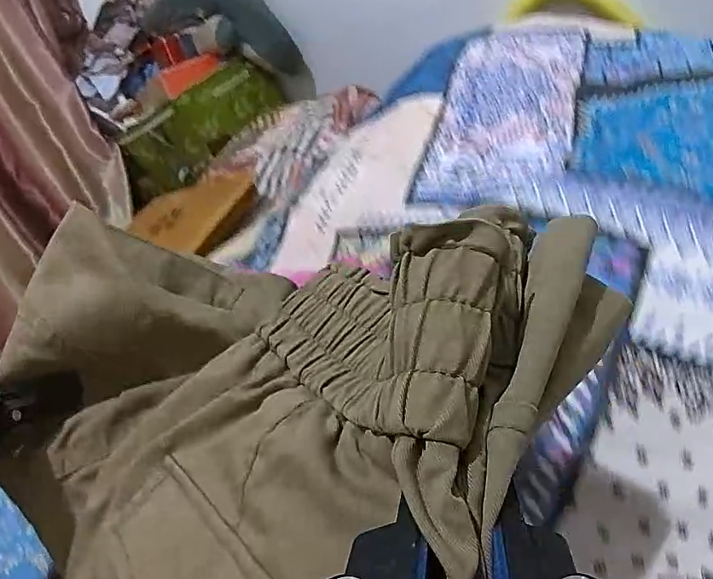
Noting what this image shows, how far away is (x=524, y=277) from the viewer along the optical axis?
0.455 feet

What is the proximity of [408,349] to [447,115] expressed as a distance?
0.531m

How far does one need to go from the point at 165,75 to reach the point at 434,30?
83.8 cm

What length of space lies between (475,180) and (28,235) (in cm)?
164.4

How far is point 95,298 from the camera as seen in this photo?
0.799 ft

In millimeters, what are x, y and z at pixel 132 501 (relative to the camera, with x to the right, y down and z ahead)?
(-96, 82, 191)

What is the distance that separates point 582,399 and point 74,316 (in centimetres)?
26.4

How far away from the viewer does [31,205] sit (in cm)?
157.7

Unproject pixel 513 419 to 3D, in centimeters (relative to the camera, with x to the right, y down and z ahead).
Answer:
(3.4, 2.8, 10.9)

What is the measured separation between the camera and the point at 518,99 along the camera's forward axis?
0.558 metres

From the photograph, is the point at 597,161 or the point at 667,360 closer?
the point at 667,360

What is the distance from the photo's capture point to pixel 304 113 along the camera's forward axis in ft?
3.737

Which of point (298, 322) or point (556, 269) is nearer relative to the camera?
point (556, 269)

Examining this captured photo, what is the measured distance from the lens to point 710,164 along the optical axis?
312mm

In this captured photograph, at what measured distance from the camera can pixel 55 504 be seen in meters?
0.219

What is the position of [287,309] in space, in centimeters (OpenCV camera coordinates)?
(-3.2, 0.9, 24.3)

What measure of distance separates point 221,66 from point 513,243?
1755mm

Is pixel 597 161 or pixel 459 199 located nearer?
pixel 597 161

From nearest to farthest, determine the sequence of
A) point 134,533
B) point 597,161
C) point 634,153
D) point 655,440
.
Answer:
point 134,533, point 655,440, point 634,153, point 597,161

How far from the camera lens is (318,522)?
0.144m

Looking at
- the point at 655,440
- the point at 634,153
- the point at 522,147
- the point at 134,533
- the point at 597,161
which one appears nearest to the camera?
the point at 134,533

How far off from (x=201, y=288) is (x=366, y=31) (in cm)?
154.0

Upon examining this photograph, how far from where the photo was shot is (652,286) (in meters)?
0.268
